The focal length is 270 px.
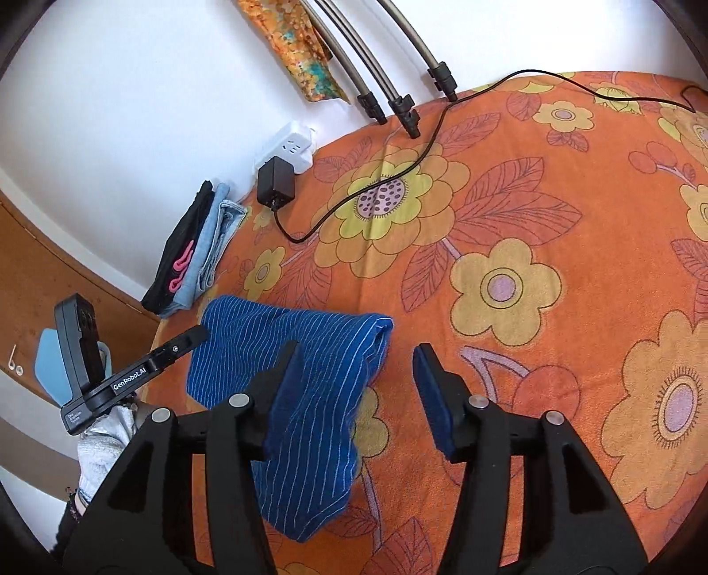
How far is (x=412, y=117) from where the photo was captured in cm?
25.5

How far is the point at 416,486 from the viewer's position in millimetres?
114

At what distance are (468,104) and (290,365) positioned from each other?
336 millimetres

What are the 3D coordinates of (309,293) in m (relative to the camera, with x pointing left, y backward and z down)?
(0.042, -0.243, 0.012)

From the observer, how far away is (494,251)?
0.162m

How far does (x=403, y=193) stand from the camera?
24.1cm

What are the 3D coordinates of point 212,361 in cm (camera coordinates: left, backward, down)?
(13.6, -22.5, 7.8)

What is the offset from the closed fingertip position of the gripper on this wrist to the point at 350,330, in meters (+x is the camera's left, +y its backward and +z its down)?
(0.004, -0.028, -0.007)

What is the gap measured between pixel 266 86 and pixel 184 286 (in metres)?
0.337

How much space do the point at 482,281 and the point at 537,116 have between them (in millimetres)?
200

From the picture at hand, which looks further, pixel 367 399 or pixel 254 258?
pixel 254 258

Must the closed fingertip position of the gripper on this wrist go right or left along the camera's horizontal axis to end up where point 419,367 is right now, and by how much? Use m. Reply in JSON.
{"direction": "right", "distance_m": 0.025}

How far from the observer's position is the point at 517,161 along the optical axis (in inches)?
7.23

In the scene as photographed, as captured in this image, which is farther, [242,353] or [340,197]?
[340,197]

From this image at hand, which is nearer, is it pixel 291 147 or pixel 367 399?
pixel 367 399

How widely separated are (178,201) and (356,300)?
0.641 m

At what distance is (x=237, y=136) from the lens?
16.00 inches

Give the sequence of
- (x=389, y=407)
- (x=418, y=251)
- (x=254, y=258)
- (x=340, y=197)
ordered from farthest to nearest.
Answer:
(x=254, y=258)
(x=340, y=197)
(x=418, y=251)
(x=389, y=407)

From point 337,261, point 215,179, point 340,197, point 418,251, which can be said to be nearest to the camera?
point 418,251

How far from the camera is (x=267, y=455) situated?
65 millimetres

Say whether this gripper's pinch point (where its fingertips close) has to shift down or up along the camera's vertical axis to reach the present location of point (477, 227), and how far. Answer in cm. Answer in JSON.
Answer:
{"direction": "up", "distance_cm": 7.3}

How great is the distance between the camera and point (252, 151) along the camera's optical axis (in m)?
0.436

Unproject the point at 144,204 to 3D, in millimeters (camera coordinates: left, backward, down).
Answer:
(631, -612, -222)

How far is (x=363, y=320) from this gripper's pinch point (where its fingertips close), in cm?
3.1

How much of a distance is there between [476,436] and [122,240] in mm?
1335

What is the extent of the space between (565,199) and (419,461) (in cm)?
19.4

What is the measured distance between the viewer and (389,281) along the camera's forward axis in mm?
199
